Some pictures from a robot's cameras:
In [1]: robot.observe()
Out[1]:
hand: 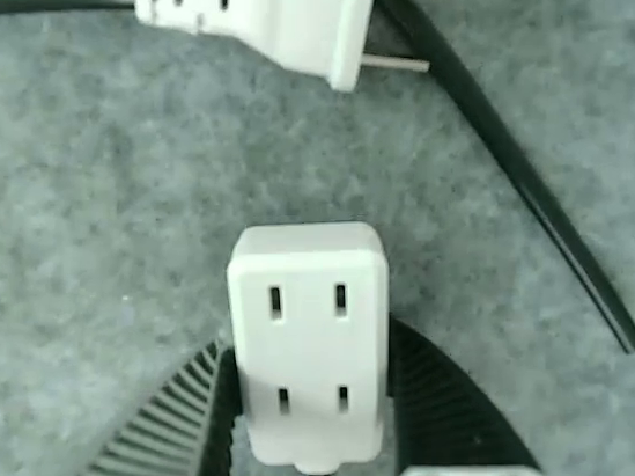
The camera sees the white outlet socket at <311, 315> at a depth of 0.096m.
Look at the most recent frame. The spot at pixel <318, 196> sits 0.112m from the camera.
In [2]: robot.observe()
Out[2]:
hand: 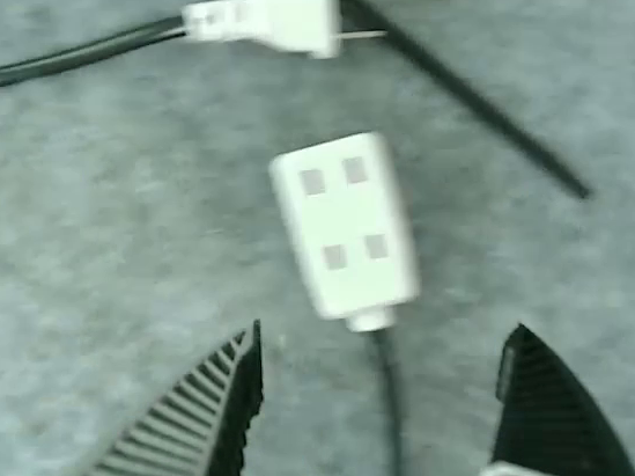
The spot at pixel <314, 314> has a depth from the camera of 0.141m.
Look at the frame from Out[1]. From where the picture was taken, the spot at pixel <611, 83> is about 0.107m away.
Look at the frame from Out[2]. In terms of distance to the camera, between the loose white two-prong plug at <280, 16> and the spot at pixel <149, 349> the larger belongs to the spot at pixel <149, 349>.
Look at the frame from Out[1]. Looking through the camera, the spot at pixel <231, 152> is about 0.107m away.
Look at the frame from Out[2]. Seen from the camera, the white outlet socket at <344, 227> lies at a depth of 0.109m.
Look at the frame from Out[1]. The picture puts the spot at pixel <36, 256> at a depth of 0.113m.
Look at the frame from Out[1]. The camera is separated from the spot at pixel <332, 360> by 0.100m.
